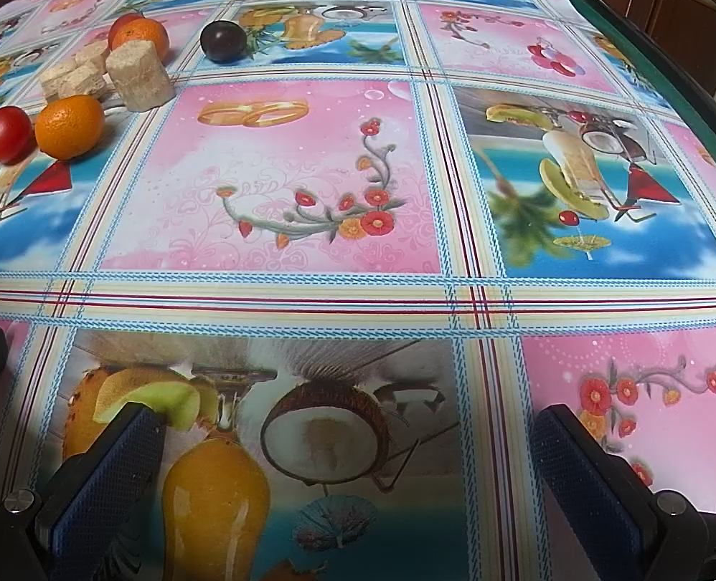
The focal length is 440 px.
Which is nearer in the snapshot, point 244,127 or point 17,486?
point 17,486

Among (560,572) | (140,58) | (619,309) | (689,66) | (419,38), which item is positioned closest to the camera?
(560,572)

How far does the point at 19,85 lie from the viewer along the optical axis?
0.24 metres

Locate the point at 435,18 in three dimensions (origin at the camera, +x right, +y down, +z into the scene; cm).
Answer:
(5.9, -20.0, 27.8)

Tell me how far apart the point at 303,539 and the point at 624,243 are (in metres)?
0.15

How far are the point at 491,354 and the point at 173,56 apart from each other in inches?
10.03

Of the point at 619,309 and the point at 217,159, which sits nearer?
the point at 619,309

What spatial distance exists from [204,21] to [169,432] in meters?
0.30

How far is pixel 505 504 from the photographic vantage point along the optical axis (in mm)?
100

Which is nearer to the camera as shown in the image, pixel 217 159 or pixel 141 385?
pixel 141 385

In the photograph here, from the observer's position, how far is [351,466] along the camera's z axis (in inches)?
4.19

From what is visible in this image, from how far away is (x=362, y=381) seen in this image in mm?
120

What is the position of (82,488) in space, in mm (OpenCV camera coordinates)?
(-51, 37, 64)

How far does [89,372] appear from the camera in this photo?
11.7 centimetres

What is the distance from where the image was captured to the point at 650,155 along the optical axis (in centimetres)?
19.0

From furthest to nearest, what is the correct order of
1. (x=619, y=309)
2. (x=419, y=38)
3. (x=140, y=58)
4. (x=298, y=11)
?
(x=298, y=11), (x=419, y=38), (x=140, y=58), (x=619, y=309)

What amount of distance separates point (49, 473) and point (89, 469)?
0.05 metres

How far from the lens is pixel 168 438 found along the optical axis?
108mm

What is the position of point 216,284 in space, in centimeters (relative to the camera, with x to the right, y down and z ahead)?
(-4.6, -0.2, 13.7)

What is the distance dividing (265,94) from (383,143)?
0.07 metres

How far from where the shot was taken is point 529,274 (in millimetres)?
143

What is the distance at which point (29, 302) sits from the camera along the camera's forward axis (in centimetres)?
13.0

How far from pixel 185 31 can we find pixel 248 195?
200 millimetres
